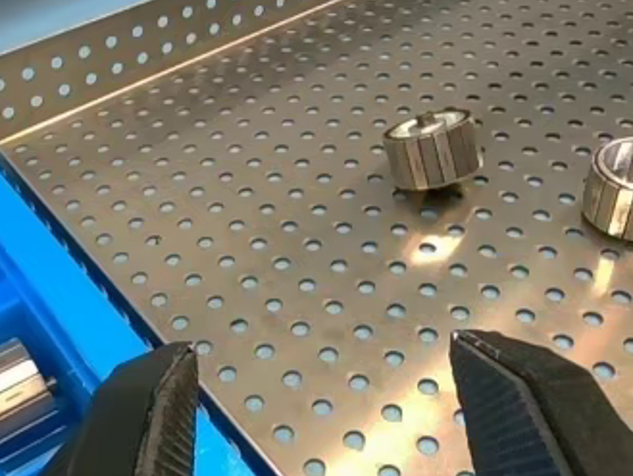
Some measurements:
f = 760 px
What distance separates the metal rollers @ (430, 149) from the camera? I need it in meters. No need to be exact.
0.31 m or so.
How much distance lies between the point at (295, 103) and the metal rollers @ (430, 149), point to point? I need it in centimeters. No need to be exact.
Estimated: 11 cm.
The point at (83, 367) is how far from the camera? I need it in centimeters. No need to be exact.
Around 21 cm.
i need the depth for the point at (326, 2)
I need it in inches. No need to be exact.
About 19 in.
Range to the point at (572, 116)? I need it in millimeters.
Looks like 370 mm.
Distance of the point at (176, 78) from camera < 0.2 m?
No
